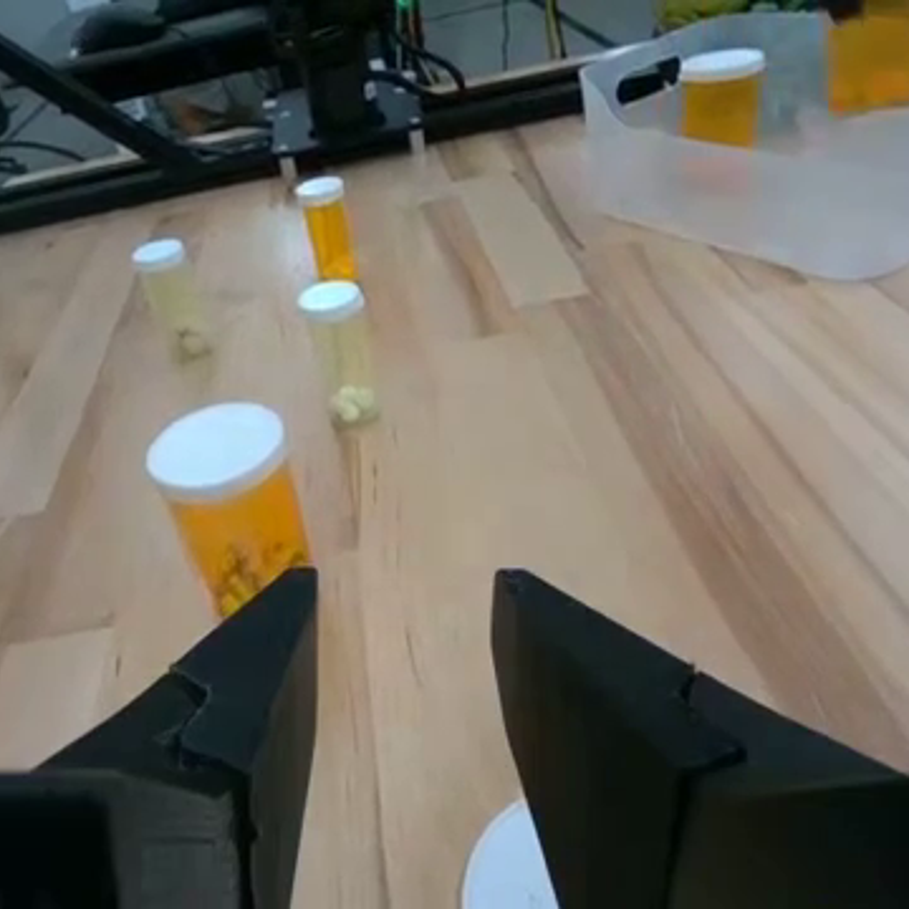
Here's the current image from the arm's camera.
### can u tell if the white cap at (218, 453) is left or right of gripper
left

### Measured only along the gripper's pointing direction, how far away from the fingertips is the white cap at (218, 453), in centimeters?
14.4 cm

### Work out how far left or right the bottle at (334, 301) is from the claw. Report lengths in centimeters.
1.4 cm to the left

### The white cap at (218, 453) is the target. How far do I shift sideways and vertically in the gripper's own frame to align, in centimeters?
4.9 cm to the left / 3.3 cm down

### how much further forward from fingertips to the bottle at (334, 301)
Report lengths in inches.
9.5 in

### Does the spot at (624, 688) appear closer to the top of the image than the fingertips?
no

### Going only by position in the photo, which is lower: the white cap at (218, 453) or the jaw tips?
the jaw tips

